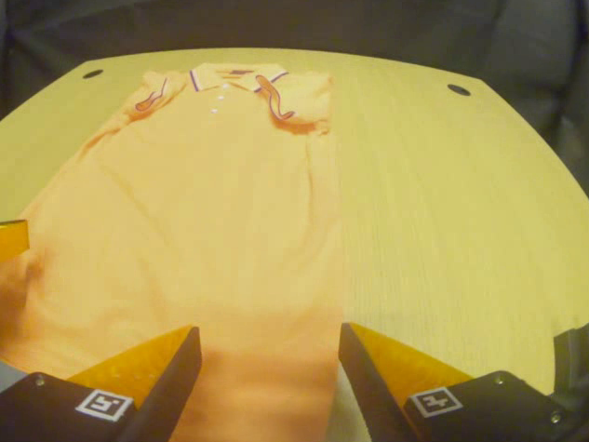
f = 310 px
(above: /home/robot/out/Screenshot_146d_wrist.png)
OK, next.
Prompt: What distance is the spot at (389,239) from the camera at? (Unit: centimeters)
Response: Close to 24.3 cm.

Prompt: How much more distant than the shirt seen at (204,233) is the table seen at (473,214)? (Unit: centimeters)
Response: Just about 3.8 cm.

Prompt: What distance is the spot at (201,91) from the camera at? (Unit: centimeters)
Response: The spot at (201,91) sits about 40.5 cm away.

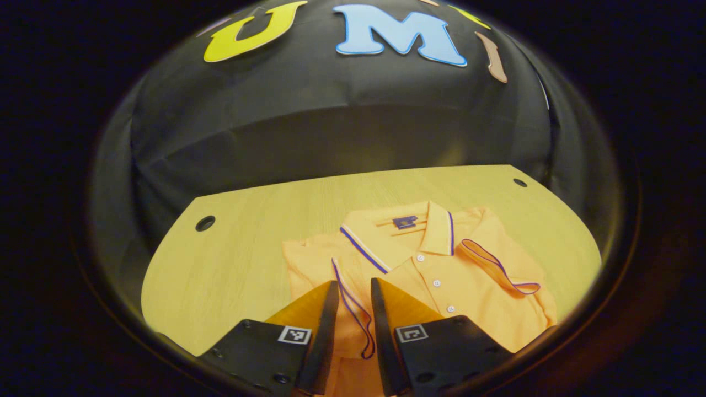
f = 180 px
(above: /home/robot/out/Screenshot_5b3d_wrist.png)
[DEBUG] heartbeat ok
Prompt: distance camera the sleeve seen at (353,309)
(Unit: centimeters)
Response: Roughly 15.1 cm from the viewpoint.

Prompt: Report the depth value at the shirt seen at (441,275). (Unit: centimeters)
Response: Roughly 17.5 cm from the viewpoint.

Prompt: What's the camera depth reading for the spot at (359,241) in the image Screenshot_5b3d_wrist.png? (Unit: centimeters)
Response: Its depth is about 23.3 cm.

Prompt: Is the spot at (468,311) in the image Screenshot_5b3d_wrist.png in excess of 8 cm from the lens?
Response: Yes

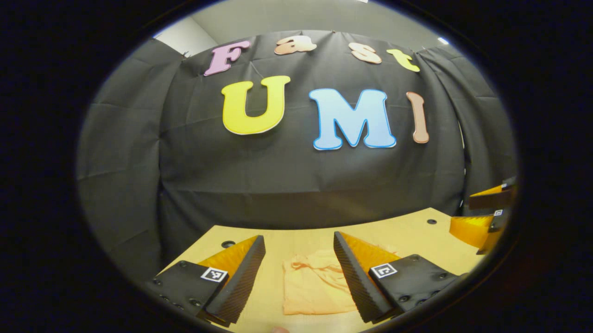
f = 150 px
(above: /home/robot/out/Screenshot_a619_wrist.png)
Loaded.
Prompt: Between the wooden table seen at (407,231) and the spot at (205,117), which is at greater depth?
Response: I'd go with the spot at (205,117).

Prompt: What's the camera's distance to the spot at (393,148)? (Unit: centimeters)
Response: Around 58.9 cm.

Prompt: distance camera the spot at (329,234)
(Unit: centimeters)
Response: 54.8 cm or so.

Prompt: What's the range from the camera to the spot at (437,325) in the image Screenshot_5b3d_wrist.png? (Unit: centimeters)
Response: Close to 6.4 cm.

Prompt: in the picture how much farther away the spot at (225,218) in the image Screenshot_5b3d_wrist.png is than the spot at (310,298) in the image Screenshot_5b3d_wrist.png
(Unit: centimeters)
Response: 19.6 cm.

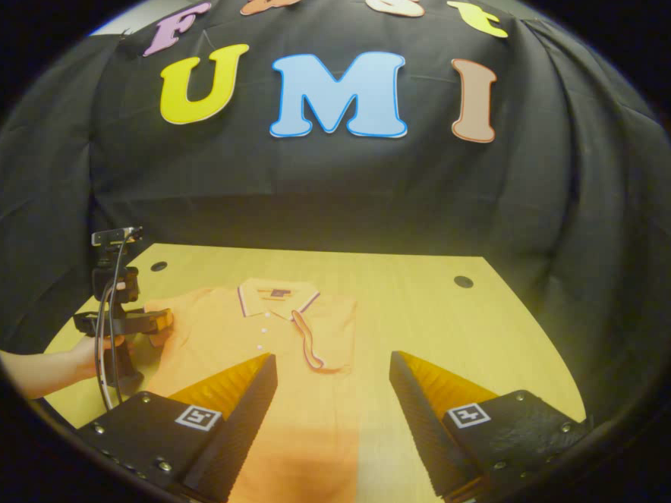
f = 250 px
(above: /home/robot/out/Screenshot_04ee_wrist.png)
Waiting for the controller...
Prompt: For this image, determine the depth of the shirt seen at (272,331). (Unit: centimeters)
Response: Looks like 39.6 cm.

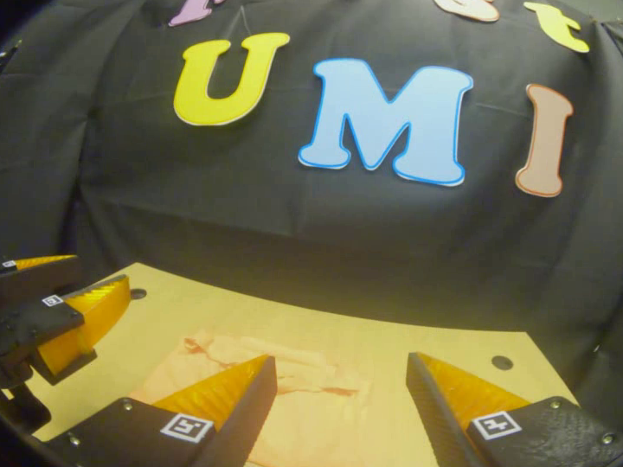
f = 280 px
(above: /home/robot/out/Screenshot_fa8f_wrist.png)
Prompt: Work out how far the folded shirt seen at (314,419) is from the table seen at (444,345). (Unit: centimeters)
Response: Straight line: 33.5 cm.

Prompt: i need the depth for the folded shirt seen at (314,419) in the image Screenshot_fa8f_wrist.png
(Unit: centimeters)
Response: Somewhere near 28.7 cm.

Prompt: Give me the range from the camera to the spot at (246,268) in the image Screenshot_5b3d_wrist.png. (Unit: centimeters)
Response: 20.4 cm.

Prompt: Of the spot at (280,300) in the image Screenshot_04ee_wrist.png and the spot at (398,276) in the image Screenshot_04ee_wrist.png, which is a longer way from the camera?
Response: The spot at (398,276) in the image Screenshot_04ee_wrist.png, by depth.

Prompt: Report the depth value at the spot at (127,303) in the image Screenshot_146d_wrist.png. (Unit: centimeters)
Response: It's roughly 18.0 cm from the lens.

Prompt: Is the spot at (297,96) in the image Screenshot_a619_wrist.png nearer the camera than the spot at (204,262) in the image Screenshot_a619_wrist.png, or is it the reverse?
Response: That's the spot at (204,262) in the image Screenshot_a619_wrist.png.

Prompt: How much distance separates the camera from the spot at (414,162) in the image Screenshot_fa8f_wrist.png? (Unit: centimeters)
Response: It's roughly 52.5 cm from the lens.

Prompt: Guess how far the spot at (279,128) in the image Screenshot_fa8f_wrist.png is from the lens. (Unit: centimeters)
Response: Depth: 58.1 cm.

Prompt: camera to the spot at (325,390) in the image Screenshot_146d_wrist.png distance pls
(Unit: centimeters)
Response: It's roughly 15.9 cm from the lens.

